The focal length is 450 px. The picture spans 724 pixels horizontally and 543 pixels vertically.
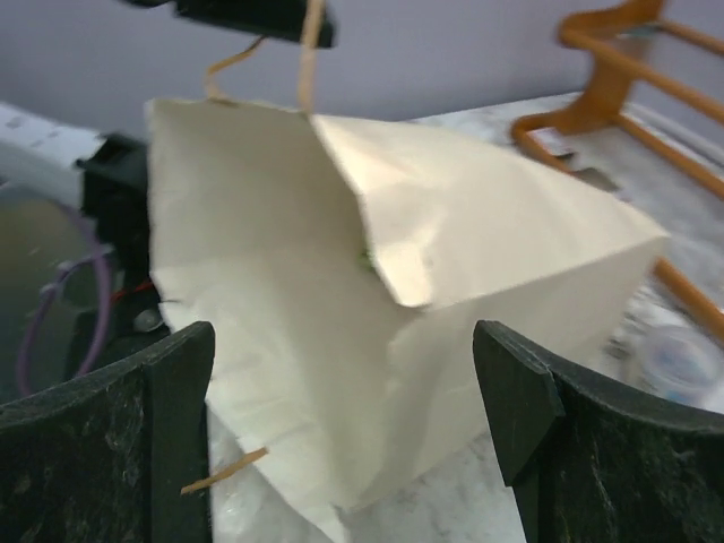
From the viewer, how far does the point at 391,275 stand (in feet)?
0.523

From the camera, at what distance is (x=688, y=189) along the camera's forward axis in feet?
1.884

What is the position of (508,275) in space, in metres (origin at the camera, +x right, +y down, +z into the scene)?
(0.065, 0.001, 0.200)

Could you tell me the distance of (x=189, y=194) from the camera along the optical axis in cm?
33.2

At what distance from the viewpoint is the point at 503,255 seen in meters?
0.205

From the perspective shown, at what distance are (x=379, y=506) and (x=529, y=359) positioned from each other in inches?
10.49

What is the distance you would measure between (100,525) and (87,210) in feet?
1.310

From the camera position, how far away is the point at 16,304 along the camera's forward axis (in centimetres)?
47.2

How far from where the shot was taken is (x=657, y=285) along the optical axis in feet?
1.517

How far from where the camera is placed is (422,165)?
20.3 centimetres

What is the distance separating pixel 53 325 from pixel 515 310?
0.460 meters

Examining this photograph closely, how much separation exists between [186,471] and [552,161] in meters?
0.597

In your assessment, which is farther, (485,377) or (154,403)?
(485,377)

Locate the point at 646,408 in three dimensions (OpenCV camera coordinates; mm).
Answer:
(47, 22, 73)

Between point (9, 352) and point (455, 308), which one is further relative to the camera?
point (9, 352)

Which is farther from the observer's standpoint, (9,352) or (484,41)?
(484,41)

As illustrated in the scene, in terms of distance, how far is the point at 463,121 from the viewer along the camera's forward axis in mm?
727

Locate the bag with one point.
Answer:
(373, 317)
